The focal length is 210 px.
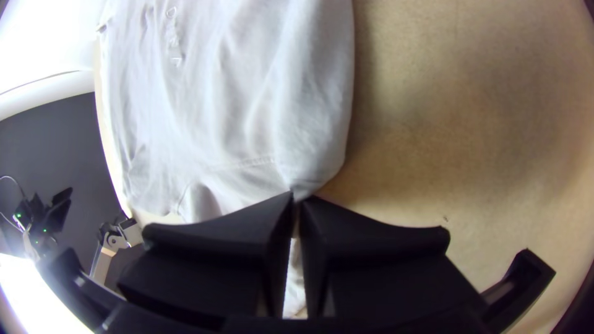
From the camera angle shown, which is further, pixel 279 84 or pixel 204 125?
pixel 204 125

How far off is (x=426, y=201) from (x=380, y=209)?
23 millimetres

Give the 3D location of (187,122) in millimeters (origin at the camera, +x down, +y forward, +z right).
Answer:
(-14, 146, -82)

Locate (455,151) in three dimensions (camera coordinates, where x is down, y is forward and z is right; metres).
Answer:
(0.004, 0.069, 0.065)

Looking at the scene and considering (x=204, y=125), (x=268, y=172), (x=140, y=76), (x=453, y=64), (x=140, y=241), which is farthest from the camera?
(x=140, y=241)

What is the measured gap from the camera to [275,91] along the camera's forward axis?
0.10m

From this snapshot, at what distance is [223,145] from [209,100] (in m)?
0.03

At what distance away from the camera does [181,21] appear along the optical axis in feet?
0.43

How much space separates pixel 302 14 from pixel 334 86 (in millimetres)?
34

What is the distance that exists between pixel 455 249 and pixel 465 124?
0.06 meters

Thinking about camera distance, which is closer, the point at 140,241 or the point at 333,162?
the point at 333,162

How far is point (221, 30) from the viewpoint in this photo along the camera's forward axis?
0.11 m

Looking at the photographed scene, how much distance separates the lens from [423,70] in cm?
6.9

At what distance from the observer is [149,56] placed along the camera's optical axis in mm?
167

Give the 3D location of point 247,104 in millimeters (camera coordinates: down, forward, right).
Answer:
(-20, 113, -26)

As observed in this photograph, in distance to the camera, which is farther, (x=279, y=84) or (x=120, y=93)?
(x=120, y=93)

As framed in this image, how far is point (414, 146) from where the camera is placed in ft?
0.26

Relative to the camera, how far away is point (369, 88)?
0.08 m

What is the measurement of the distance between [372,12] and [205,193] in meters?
0.16

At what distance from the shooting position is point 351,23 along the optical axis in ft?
0.25

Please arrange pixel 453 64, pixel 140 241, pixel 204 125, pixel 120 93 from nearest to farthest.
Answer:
1. pixel 453 64
2. pixel 204 125
3. pixel 120 93
4. pixel 140 241

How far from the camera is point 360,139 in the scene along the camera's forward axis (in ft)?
0.29

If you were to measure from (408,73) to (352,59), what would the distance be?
0.02 metres
